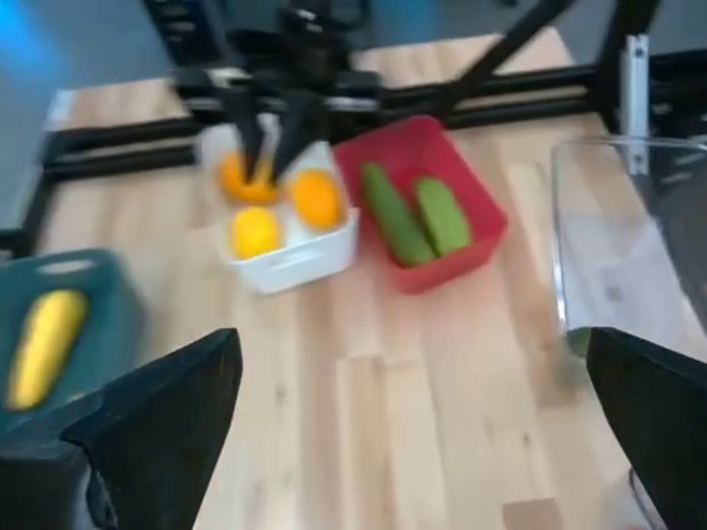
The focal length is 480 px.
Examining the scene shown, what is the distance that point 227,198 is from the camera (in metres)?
0.565

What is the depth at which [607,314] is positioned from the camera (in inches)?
18.53

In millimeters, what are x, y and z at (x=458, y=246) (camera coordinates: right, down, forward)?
(107, -19, 481)

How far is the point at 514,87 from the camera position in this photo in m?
0.637

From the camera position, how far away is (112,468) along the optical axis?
6.5cm

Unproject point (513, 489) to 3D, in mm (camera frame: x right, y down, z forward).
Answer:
(137, 192, 399)

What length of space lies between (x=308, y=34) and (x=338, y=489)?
0.381m

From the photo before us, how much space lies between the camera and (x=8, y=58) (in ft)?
7.839

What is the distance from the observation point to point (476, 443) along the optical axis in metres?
0.422

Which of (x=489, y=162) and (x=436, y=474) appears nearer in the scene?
(x=436, y=474)

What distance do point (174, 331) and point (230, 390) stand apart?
17.60 inches

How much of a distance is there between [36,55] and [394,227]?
104.32 inches

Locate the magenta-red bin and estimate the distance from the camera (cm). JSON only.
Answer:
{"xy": [404, 147], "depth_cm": 56.9}

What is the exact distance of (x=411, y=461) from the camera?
421 millimetres

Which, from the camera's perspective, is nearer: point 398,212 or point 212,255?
point 398,212

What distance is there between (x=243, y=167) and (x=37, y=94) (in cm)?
234.6

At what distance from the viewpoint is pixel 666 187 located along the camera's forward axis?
520 mm

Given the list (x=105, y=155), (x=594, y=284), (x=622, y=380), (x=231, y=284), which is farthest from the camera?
(x=105, y=155)
